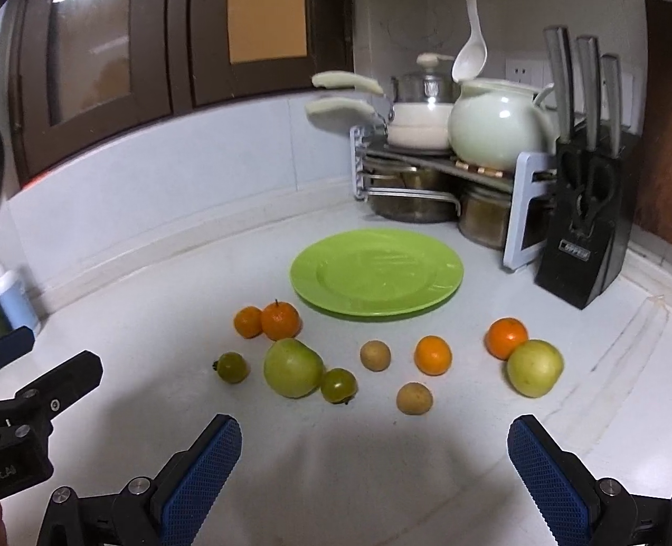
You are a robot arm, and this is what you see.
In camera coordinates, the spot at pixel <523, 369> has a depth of 21.9 centimeters.
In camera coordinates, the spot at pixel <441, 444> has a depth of 20.6 centimeters.
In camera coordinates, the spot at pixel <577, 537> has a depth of 4.2 centimeters.
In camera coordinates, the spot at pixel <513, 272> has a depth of 40.7 centimeters.
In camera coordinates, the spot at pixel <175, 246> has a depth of 56.6 centimeters.
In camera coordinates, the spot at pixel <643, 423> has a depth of 16.9 centimeters.
